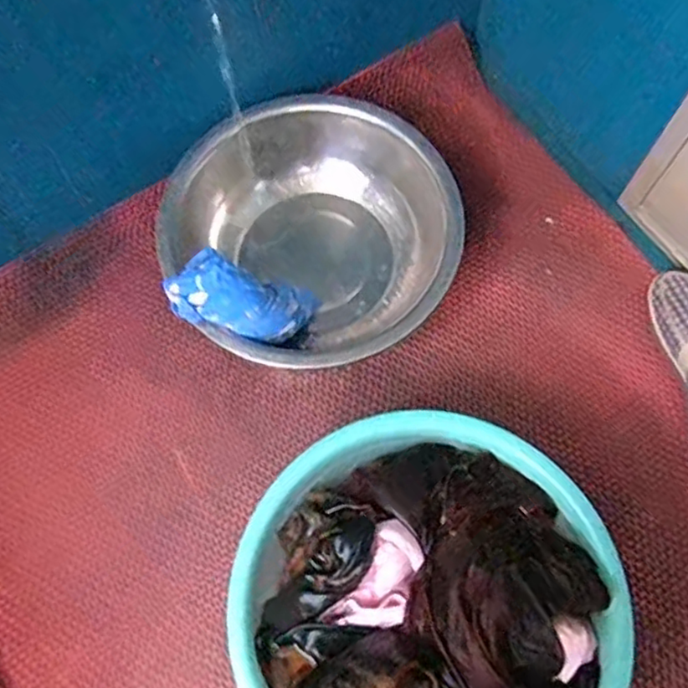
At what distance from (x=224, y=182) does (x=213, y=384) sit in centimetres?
23.5

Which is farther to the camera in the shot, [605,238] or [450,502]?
[605,238]

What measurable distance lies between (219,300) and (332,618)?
309mm

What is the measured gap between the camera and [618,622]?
53.4cm

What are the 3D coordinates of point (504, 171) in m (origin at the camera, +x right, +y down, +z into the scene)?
(0.200, -0.215, 0.811)

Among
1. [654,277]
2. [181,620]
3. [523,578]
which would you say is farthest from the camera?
[654,277]

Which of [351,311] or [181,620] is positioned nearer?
[181,620]

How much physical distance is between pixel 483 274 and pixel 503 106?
22.0cm

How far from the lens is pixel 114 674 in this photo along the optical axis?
0.654 meters

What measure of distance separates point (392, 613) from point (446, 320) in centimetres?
34.8

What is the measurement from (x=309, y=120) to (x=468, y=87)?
0.683 ft

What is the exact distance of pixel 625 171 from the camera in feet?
2.587

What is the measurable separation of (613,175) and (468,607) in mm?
552

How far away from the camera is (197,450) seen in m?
0.728

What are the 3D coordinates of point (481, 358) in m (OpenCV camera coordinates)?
(0.161, 0.017, 0.763)

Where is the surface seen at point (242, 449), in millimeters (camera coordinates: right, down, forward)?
(-114, 118, 731)

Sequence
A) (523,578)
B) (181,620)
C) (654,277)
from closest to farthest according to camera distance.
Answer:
(523,578) → (181,620) → (654,277)

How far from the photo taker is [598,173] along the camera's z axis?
809 mm

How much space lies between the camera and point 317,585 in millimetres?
557

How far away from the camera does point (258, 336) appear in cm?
66.7

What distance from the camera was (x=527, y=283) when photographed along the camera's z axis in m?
0.778

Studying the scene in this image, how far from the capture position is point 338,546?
552 millimetres

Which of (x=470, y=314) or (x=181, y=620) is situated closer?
(x=181, y=620)
